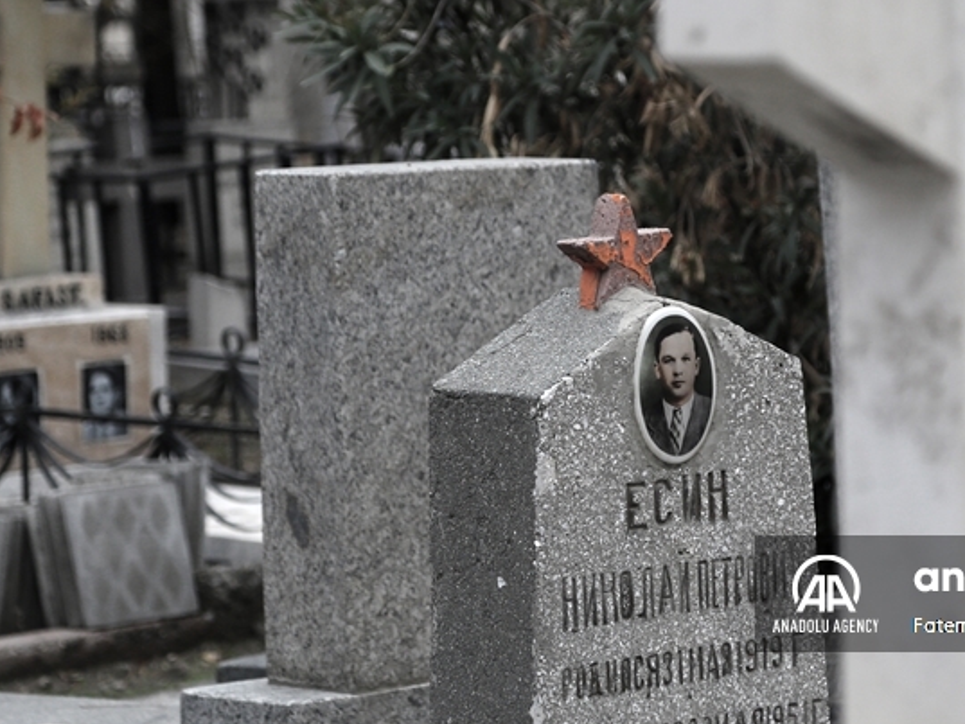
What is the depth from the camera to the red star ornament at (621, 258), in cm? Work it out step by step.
Opposite edges: (601, 195), (601, 305)
Real size across the line of sight ≈ 23.6 cm
Size in the image = 305 − 195 = 110 px
Focal length ≈ 2590 px
Depth = focal length × real size ÷ size in the image = 2590 × 23.6 ÷ 110 = 555.7 cm
